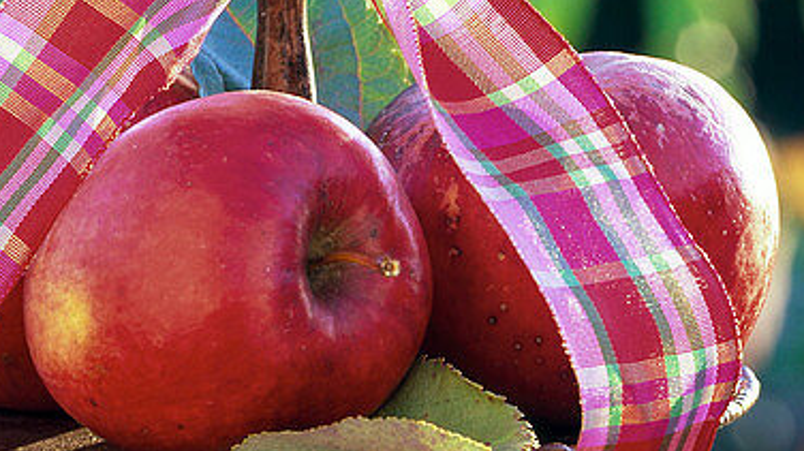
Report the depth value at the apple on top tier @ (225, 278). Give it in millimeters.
605
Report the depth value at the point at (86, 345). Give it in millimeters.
612
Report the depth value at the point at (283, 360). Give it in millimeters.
608
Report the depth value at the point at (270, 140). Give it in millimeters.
617
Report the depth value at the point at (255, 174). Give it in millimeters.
612
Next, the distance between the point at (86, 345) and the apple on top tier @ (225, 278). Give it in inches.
1.0
